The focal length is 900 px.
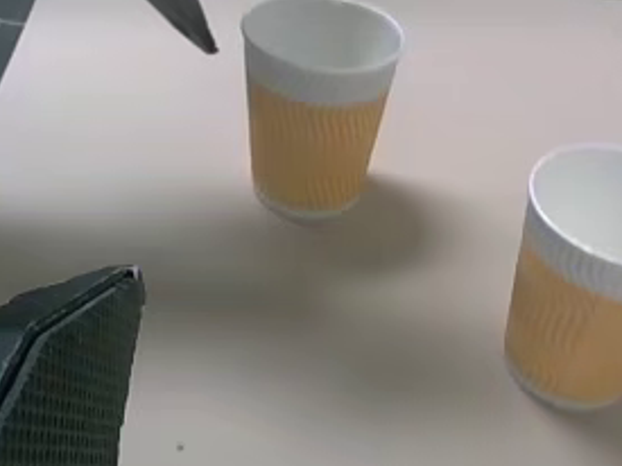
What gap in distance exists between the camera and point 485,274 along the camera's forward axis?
404 millimetres

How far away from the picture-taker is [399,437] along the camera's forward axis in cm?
32.9

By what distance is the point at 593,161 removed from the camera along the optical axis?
1.123ft

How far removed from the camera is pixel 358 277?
394 millimetres

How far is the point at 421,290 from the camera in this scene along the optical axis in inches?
15.41

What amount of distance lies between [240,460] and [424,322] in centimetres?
10.3

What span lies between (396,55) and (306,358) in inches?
5.17

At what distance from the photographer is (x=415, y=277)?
39.7 centimetres

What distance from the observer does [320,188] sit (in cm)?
41.1

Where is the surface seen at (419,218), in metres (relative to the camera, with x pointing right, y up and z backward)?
(0.053, 0.007, -0.429)

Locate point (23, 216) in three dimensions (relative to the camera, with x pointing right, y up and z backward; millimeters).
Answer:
(-126, 8, -402)

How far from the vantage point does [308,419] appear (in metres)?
0.331

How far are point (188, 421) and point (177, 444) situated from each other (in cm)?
1.0

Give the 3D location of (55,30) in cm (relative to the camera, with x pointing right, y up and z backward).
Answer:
(-15.0, 11.9, -53.1)

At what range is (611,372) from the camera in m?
0.332

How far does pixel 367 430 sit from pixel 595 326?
0.091m

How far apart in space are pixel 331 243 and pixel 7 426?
341 millimetres

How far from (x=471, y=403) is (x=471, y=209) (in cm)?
12.3
